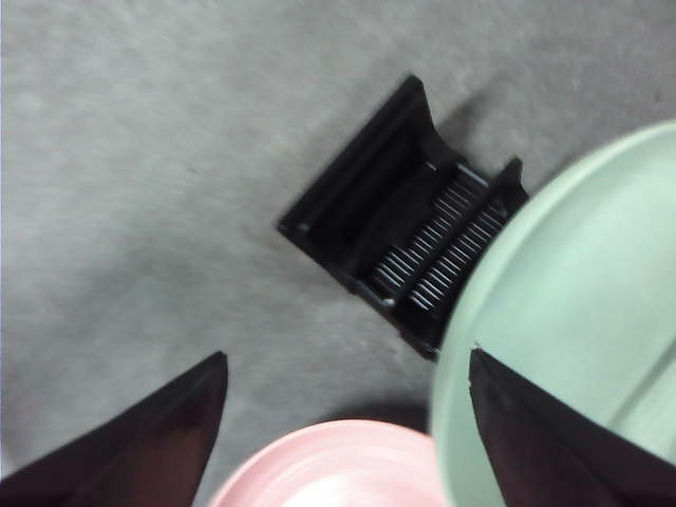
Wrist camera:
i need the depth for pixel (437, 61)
Close to 13.7 inches.
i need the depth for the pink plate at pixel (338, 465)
Close to 10.9 inches.
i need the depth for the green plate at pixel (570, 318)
Close to 8.0 inches.
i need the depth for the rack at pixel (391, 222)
Close to 11.6 inches.
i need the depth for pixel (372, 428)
Close to 10.4 inches.
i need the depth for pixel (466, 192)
Close to 12.0 inches.
